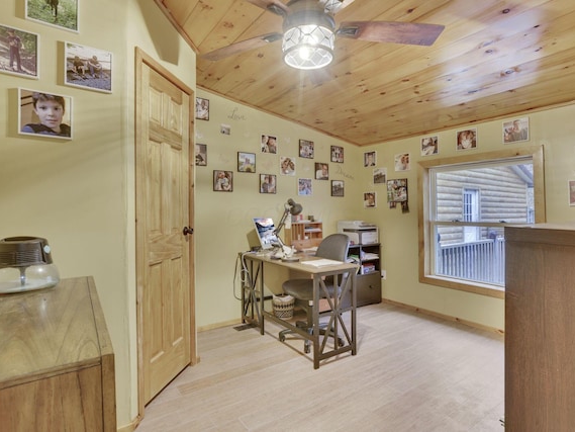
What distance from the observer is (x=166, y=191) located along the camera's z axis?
2.21 metres

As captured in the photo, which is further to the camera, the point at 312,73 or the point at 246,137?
the point at 246,137

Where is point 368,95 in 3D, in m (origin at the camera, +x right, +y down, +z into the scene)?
(0.75, -1.12, 2.91)

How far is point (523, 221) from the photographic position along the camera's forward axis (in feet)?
9.83

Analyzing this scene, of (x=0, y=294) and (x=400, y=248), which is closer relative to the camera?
(x=0, y=294)

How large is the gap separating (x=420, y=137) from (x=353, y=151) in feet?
3.24

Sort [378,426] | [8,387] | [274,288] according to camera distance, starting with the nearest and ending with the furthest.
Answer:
1. [8,387]
2. [378,426]
3. [274,288]

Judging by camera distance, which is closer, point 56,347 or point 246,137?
point 56,347

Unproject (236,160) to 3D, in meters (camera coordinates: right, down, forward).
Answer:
(-0.55, -0.61, 3.44)

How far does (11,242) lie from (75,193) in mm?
547

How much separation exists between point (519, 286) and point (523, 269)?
4cm

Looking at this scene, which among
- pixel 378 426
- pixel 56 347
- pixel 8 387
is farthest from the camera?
pixel 378 426

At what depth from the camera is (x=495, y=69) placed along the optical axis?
224cm

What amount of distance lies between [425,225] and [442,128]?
3.66 feet

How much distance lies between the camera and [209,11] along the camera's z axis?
6.61 ft

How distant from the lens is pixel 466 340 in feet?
9.64

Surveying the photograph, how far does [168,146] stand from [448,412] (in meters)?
2.51

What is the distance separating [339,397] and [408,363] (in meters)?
0.77

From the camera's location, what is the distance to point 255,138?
3.57 m

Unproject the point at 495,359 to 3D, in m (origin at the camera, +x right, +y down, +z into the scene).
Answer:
(1.70, 1.17, 2.56)

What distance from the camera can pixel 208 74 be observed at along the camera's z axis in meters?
2.87

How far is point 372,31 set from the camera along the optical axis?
1525mm

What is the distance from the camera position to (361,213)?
450 cm
